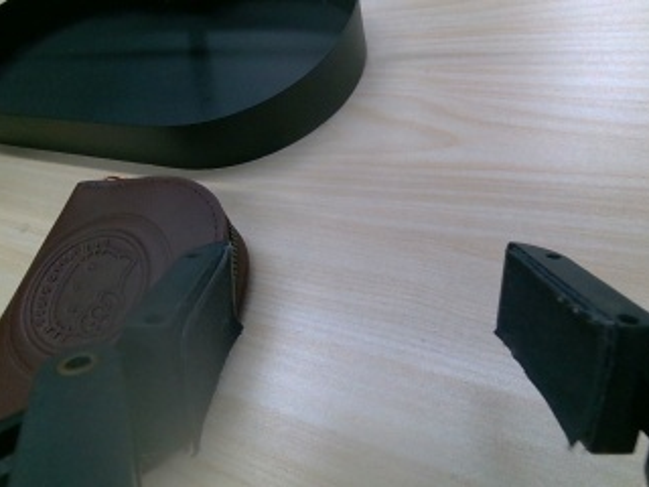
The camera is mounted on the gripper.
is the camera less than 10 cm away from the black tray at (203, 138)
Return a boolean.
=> False
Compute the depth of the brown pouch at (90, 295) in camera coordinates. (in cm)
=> About 15.5 cm from the camera.
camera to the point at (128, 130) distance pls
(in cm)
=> About 21.3 cm from the camera.
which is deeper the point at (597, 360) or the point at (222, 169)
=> The point at (222, 169) is more distant.
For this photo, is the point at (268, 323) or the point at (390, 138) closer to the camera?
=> The point at (268, 323) is closer to the camera.
